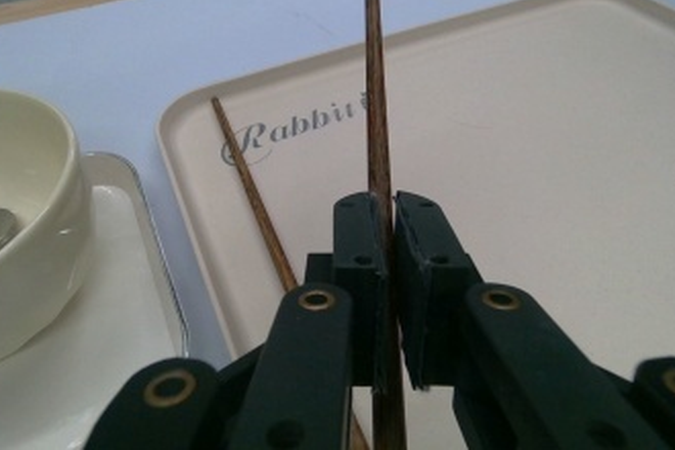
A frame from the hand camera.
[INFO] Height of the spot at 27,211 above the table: 1.7 cm
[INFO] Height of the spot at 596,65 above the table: 0.0 cm
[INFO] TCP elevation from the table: 8.3 cm
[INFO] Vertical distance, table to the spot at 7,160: 3.9 cm
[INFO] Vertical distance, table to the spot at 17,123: 5.6 cm
